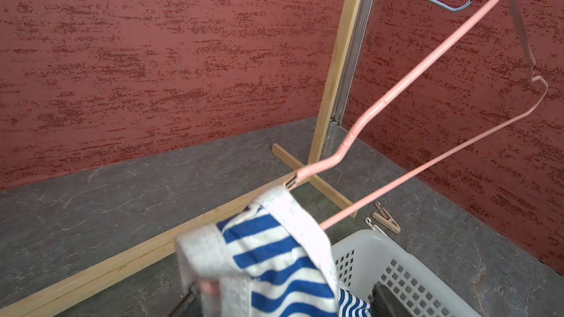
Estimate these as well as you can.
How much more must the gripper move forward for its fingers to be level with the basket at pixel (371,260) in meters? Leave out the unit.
0.194
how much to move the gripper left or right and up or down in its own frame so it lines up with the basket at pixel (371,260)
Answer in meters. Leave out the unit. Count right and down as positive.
(0.118, 0.195)
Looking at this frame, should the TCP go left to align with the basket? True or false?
False.
